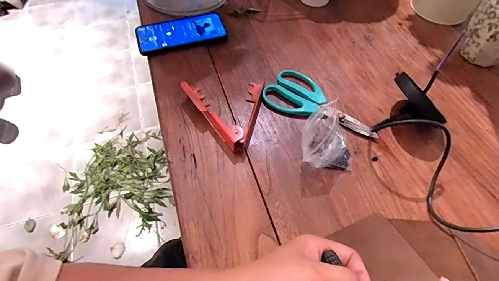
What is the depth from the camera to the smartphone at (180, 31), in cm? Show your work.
Edges: (136, 42), (222, 23)
Physical size across the line of sight ≈ 16.2 cm
Size in the image = sqrt((222 - 136)^2 + (42 - 23)^2) = 88 px
Focal length ≈ 300 px
Depth = focal length * physical size / size in the image = 300 * 16.2 / 88 = 55.2 cm
